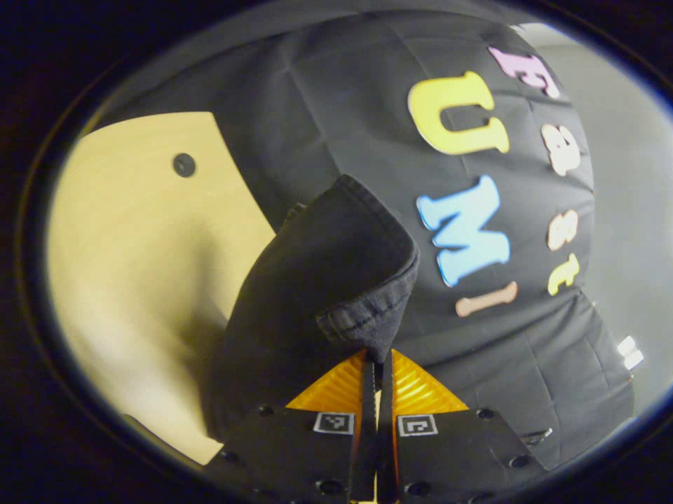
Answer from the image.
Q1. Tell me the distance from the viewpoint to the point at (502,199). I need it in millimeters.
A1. about 562mm

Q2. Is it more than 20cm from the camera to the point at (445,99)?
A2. yes

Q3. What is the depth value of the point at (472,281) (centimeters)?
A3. about 68.5cm

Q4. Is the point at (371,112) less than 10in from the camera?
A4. no

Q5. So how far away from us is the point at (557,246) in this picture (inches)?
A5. about 23.3in

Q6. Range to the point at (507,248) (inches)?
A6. about 24.7in

